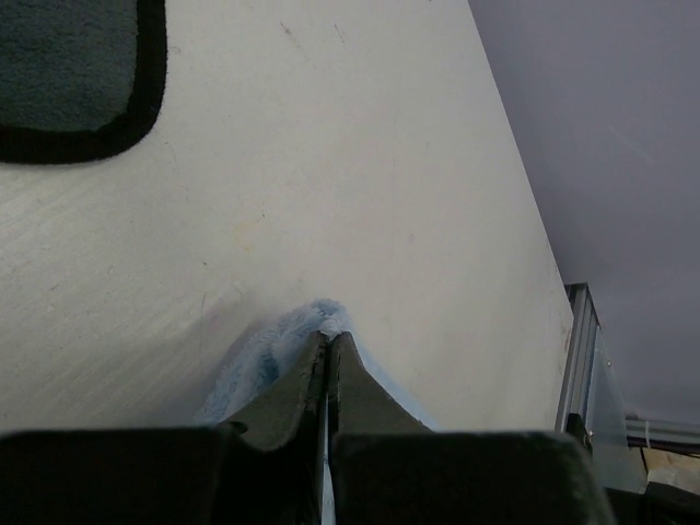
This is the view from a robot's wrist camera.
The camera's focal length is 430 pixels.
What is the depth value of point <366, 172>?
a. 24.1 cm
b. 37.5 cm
a. 24.1 cm
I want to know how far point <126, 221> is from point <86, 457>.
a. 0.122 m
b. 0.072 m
a. 0.122 m
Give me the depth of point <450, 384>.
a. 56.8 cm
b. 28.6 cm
b. 28.6 cm
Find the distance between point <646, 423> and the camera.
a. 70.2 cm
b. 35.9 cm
a. 70.2 cm
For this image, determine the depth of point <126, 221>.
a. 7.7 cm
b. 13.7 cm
b. 13.7 cm
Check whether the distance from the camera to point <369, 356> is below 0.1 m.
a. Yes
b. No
b. No
